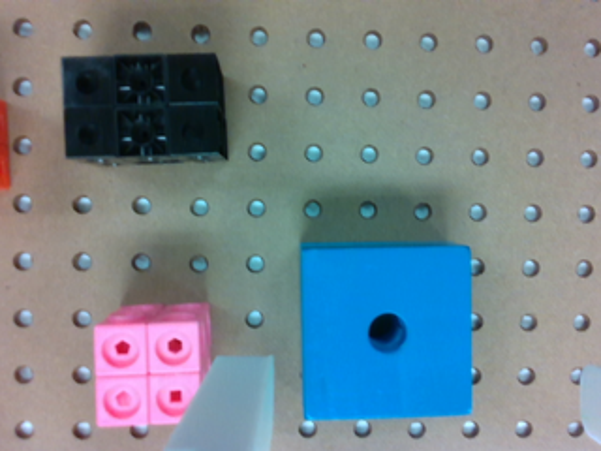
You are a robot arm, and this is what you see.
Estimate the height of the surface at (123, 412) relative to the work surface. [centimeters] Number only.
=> 3.6
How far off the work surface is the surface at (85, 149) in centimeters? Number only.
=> 3.8
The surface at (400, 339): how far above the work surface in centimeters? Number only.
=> 2.5
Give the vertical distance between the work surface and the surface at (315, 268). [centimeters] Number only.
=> 3.1
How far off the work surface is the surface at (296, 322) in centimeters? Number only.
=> 0.0
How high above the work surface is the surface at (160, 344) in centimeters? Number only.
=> 3.8
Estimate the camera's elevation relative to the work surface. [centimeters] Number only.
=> 26.0
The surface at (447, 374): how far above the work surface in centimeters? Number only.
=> 3.1
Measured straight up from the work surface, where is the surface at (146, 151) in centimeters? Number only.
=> 3.4
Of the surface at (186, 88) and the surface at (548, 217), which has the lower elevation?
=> surface at (548, 217)
